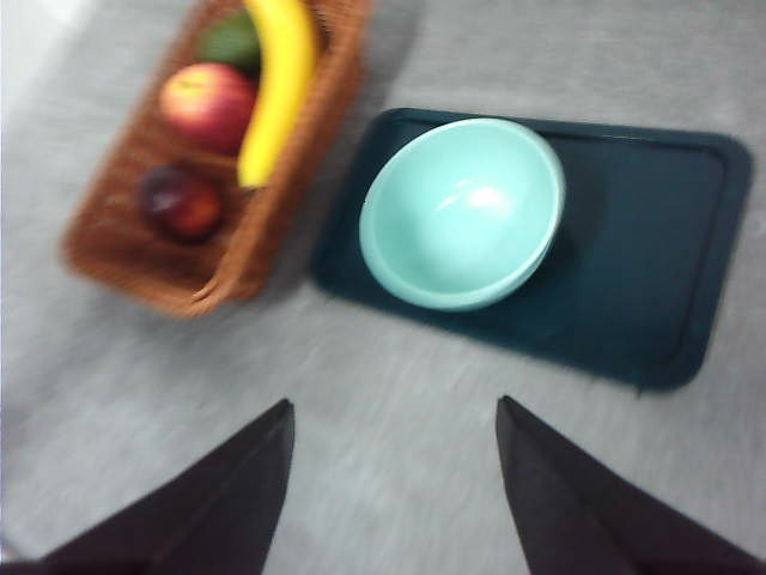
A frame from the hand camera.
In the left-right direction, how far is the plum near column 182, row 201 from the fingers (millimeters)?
For the plum near column 182, row 201: 160 mm left.
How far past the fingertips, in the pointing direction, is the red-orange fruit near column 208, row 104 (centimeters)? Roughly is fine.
Looks like 35 cm.
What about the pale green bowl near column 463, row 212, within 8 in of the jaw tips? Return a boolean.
False
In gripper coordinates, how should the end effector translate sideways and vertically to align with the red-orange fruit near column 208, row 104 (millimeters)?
It's 146 mm left and 50 mm up.
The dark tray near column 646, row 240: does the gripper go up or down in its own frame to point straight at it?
The gripper should go down.
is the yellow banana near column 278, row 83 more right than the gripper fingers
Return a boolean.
False
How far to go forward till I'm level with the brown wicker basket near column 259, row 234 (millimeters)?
I'd say 258 mm.
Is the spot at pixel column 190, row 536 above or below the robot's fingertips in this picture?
In the picture, the spot at pixel column 190, row 536 is below the robot's fingertips.
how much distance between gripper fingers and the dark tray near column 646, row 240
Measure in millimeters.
260 mm in a straight line.
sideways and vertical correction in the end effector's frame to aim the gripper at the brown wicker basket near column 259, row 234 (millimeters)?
Shift 93 mm left and 30 mm down.
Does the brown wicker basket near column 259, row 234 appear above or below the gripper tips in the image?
The brown wicker basket near column 259, row 234 appears above the gripper tips in the image.
